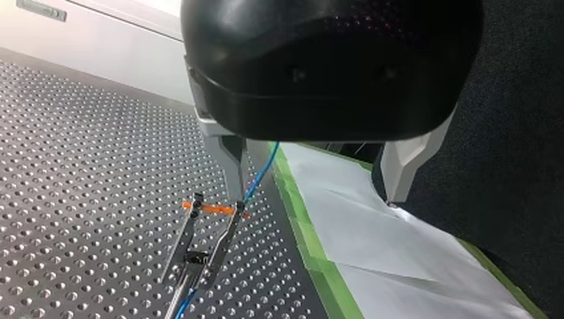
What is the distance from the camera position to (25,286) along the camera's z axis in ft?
1.07

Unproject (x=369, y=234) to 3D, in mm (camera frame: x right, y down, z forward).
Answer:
(140, 106, 686)

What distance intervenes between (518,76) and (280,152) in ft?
1.54

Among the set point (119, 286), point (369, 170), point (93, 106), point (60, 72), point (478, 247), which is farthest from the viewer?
point (369, 170)

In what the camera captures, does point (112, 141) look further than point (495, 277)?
No

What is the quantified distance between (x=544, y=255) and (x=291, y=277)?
52.4 cm

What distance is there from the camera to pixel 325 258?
544mm

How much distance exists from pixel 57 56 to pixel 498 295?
120.2cm

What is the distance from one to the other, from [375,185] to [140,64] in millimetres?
781

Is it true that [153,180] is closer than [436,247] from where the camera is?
Yes

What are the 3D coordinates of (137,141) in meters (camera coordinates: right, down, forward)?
(-0.226, -0.047, 0.615)

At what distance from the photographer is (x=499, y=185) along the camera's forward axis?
0.80m

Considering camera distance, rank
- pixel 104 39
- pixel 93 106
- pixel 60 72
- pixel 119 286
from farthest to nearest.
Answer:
pixel 104 39 > pixel 60 72 > pixel 93 106 > pixel 119 286

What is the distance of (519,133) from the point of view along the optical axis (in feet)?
2.52

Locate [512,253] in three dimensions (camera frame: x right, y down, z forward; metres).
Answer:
(0.442, 0.158, 0.792)

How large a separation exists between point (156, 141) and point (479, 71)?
0.62 metres

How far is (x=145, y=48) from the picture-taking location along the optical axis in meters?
1.19

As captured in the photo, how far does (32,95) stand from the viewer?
608 mm

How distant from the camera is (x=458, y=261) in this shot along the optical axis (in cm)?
73.7

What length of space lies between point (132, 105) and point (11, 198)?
35.6cm

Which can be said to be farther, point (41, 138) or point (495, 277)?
point (495, 277)

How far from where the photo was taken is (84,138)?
0.56m

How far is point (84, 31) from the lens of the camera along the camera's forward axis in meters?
1.12
